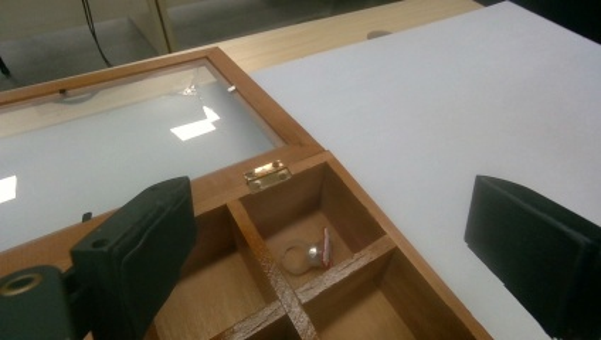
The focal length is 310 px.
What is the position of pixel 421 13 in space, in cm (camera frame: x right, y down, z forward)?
(19.2, -24.9, 48.6)

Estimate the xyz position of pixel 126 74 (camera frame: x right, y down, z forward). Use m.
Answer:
(-0.155, -0.086, 0.272)

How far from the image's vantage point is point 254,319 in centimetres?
12.8

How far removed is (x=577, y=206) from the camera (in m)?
0.25

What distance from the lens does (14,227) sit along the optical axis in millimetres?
192

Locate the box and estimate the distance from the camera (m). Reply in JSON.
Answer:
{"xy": [397, 284], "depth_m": 0.167}

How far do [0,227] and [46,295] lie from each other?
20.2 centimetres

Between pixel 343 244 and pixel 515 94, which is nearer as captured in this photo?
pixel 343 244

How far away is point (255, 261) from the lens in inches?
5.91

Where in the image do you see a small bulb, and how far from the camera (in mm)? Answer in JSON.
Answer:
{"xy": [306, 257], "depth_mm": 198}

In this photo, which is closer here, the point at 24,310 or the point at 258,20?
the point at 24,310

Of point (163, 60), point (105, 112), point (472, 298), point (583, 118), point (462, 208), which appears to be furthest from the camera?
point (583, 118)

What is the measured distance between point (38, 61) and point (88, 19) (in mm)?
512

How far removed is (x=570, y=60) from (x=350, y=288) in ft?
1.44

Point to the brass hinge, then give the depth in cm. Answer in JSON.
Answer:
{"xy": [268, 174], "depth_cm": 17.8}

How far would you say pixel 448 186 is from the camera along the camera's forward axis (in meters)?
0.25

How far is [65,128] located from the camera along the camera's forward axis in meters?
0.24

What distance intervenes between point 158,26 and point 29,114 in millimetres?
1251

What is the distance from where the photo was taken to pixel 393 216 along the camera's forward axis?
0.23 m

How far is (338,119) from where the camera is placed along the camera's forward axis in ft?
0.93
